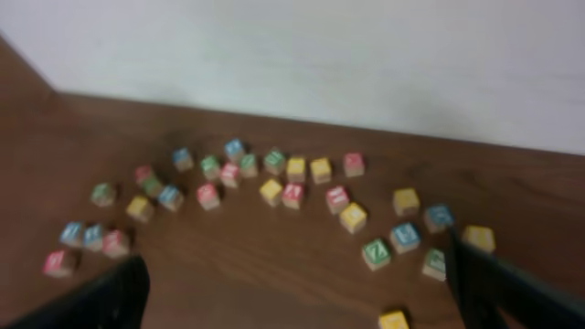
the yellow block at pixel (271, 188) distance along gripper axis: 38.5 cm.
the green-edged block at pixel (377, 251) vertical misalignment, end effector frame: 22.4 cm down.
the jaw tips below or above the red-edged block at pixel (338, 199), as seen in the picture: Below.
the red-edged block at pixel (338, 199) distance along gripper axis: 34.9 cm.
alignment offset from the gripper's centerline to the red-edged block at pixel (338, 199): 7.8 cm right, 18.6 cm down.
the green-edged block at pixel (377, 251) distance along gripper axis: 26.7 cm.
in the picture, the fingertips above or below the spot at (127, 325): Above.
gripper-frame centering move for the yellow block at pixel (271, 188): 3.5 cm left, 18.7 cm down.
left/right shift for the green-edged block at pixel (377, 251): 12.5 cm right.
